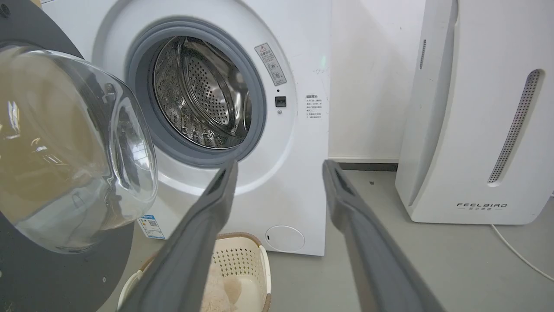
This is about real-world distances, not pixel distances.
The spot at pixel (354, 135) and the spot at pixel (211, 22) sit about 74 centimetres from each other.
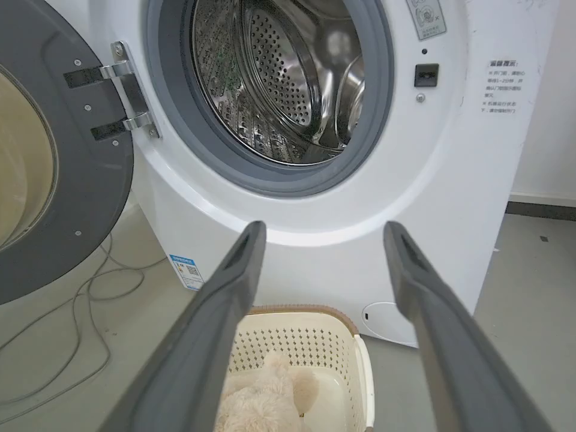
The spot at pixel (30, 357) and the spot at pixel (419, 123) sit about 91 centimetres from each other.
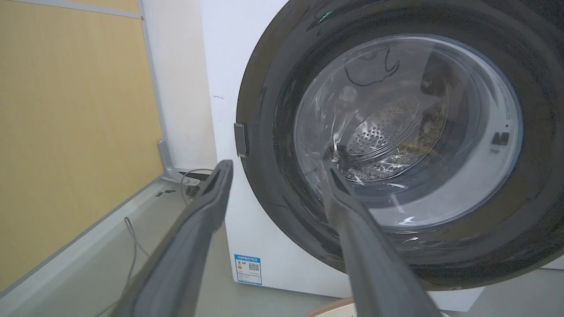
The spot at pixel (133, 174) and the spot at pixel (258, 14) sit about 87 centimetres from each other.
